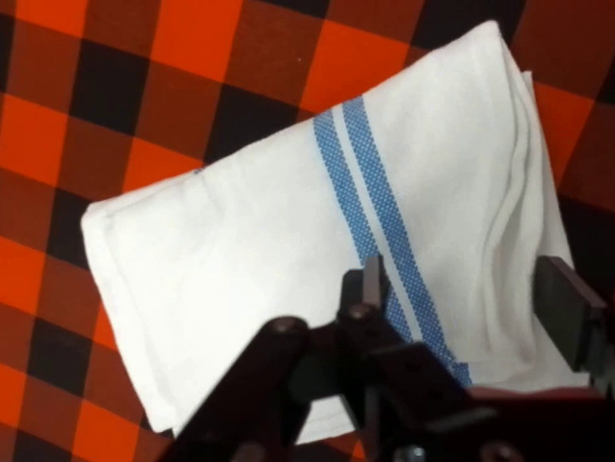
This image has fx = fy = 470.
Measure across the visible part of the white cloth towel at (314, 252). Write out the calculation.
Physical size ≈ 23.0 cm
Endpoints: (102, 300), (555, 199)
Size in pixels = √((555 − 102)² + (300 − 199)²) = 464 px
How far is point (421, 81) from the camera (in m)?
0.20
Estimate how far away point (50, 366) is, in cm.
28.7
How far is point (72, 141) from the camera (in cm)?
25.6
